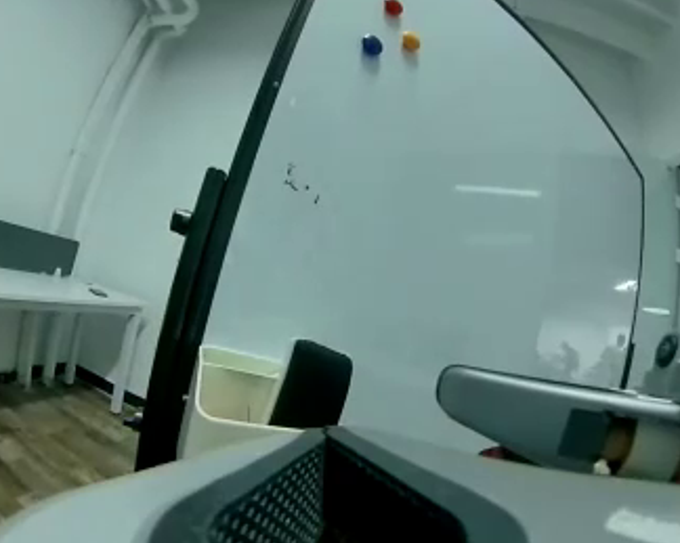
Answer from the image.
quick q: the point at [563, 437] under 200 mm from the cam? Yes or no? yes
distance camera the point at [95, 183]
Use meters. 1.803 m
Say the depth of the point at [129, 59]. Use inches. 67.6 in
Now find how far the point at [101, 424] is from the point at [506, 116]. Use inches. 88.5 in
